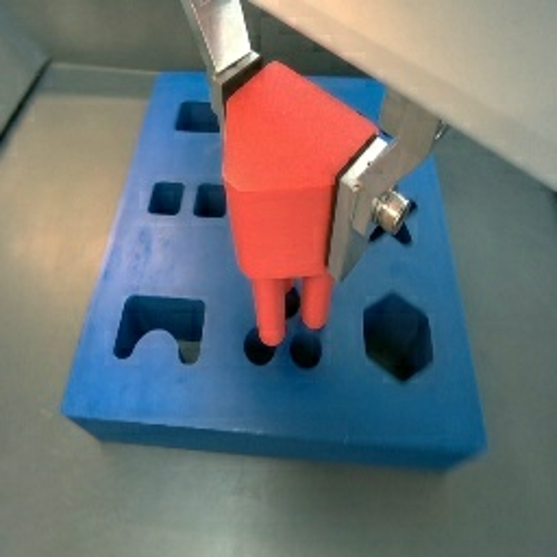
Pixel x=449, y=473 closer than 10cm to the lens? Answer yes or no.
no
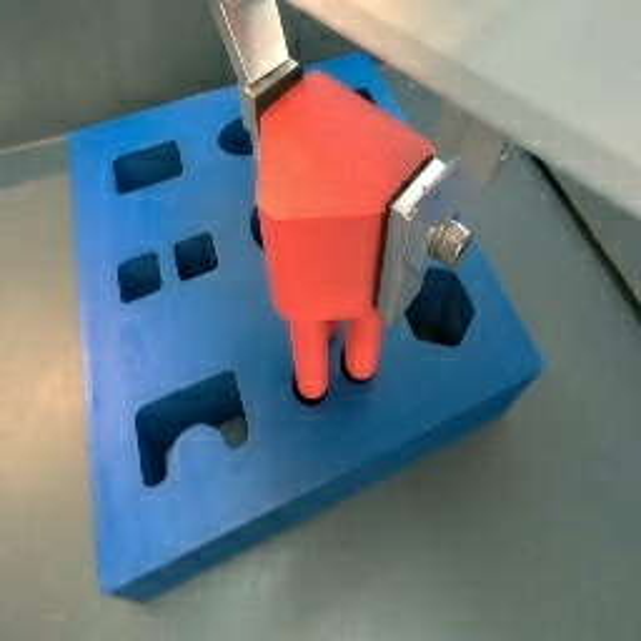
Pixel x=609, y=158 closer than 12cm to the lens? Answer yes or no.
yes
